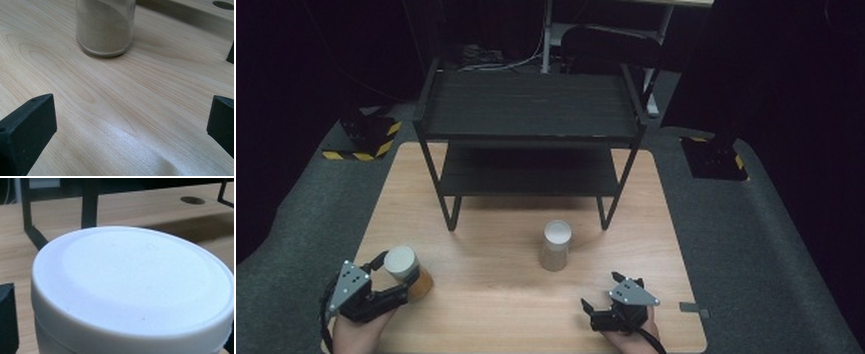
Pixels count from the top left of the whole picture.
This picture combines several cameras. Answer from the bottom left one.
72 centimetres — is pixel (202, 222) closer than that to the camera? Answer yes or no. Yes.
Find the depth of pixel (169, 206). Approximately 46.7 centimetres.
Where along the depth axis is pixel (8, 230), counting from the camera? Approximately 34.9 centimetres.
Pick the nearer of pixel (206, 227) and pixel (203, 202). Pixel (206, 227).
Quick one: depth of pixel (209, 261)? Approximately 8.9 centimetres.
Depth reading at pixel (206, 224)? Approximately 41.6 centimetres.
